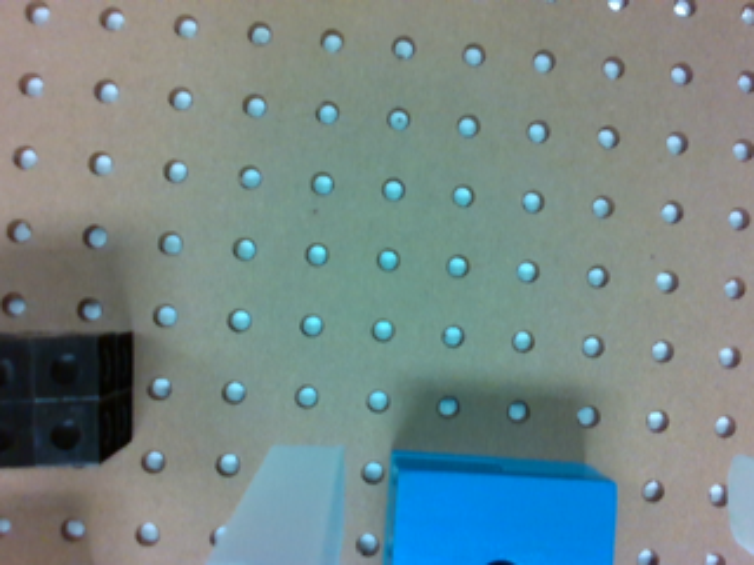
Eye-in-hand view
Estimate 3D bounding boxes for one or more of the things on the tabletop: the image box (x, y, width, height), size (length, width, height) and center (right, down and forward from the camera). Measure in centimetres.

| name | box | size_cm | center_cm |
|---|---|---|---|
| black plastic block | [33, 391, 99, 75] | [2.0, 1.8, 3.9] | [-9.1, 4.4, 23.2] |

